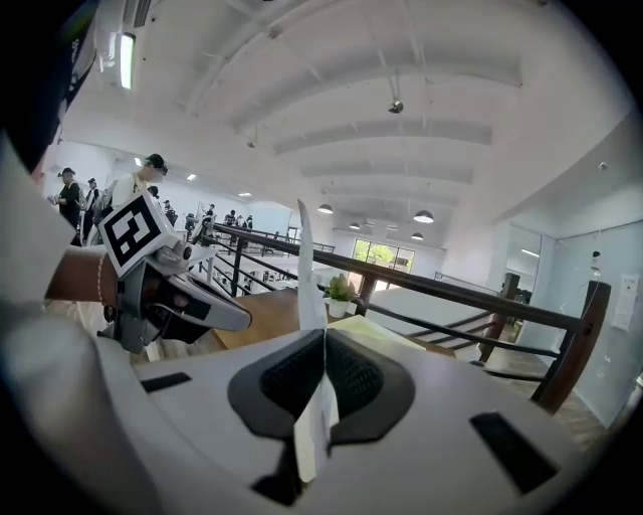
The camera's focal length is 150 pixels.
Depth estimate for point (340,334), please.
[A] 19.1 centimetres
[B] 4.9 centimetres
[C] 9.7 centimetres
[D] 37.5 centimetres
C
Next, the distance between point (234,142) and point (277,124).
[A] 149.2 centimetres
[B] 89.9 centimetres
A
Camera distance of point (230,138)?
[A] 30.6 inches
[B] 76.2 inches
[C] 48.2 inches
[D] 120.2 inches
D
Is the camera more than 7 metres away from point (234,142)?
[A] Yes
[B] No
B
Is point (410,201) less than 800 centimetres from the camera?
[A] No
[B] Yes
B
